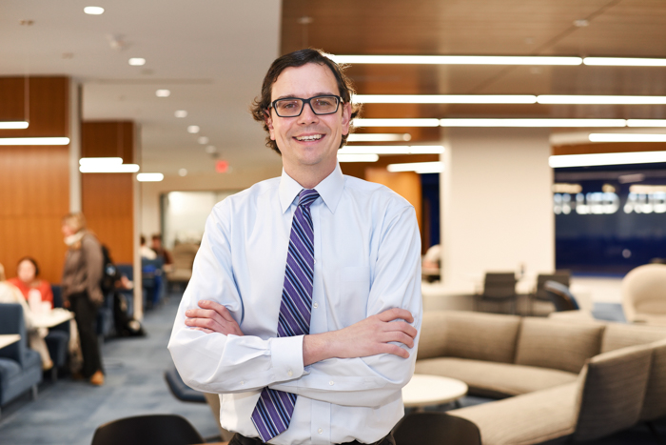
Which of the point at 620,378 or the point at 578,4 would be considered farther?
the point at 578,4

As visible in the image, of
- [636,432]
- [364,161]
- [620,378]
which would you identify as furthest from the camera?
[364,161]

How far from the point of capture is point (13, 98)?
7.43m

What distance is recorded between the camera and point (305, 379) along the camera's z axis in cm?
140

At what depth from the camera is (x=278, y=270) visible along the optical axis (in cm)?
149

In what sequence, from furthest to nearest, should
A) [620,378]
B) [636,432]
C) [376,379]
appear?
[636,432] → [620,378] → [376,379]

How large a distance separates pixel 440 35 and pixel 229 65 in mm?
2735

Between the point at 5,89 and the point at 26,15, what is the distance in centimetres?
260

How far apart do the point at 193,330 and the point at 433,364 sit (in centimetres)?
463

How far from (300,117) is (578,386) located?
3143mm

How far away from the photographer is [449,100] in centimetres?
772

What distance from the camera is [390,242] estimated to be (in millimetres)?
1517

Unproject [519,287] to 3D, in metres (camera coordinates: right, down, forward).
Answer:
(3.31, 1.14, 10.53)

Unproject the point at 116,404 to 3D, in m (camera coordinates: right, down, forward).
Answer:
(-2.12, 1.78, 5.83)

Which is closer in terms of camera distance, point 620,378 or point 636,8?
point 620,378

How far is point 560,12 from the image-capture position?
521cm

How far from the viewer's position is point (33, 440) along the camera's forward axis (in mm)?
4770

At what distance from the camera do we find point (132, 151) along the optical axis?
10969 millimetres

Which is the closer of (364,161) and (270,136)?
(270,136)

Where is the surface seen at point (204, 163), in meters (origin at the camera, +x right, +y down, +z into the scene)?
(-4.19, -1.92, 19.34)

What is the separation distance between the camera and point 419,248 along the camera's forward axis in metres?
1.57

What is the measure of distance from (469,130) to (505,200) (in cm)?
144

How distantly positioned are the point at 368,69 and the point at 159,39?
238cm
